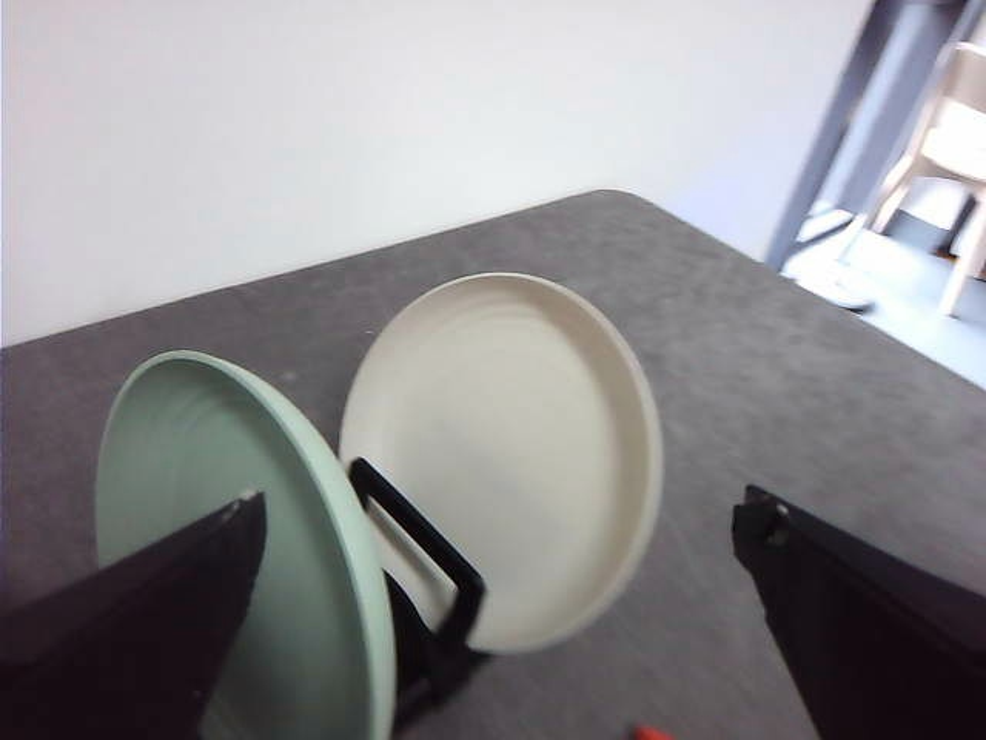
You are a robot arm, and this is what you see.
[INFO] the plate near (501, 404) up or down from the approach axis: Down
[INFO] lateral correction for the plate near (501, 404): Left 0.002 metres
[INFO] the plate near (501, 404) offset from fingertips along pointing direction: 0.273 metres
